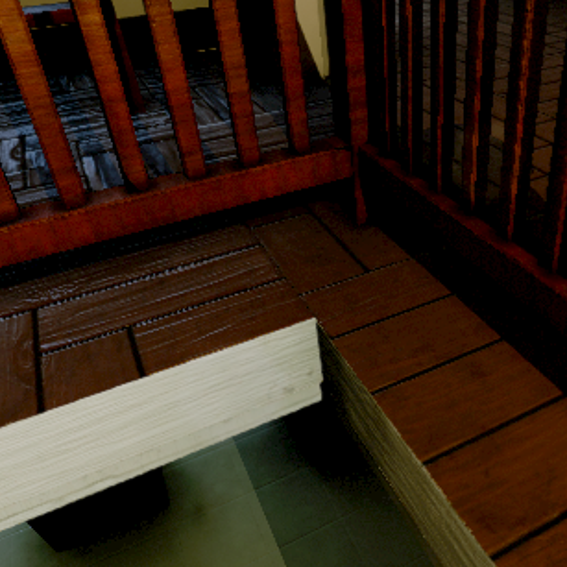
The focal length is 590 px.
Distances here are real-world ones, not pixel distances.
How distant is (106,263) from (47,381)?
34 centimetres

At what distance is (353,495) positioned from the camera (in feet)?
13.7

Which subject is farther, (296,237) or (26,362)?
(296,237)

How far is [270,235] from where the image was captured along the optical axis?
1274mm

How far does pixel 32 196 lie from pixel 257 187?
0.71 metres

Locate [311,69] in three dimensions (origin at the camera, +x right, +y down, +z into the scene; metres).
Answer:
(0.11, -0.79, 2.16)

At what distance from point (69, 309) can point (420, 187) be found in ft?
2.18

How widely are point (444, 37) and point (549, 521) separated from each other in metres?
0.65

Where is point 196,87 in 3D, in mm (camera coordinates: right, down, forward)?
(-305, -731, 2252)

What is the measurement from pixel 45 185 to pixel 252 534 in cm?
315

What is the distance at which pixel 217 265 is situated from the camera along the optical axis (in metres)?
1.20

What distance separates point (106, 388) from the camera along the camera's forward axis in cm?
95

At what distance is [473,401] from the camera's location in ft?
2.67

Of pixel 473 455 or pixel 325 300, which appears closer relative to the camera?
pixel 473 455

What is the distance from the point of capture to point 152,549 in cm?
414

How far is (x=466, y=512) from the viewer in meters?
0.68

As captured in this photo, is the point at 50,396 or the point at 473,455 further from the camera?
the point at 50,396

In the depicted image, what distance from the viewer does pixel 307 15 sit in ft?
6.75

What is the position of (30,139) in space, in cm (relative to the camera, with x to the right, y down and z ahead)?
(-75, -45, 194)

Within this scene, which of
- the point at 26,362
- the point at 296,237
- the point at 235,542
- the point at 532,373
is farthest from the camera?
the point at 235,542

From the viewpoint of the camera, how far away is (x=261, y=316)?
105 centimetres

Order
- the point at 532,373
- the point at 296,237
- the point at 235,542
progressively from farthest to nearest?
the point at 235,542, the point at 296,237, the point at 532,373

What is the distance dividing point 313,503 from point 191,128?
11.9 feet
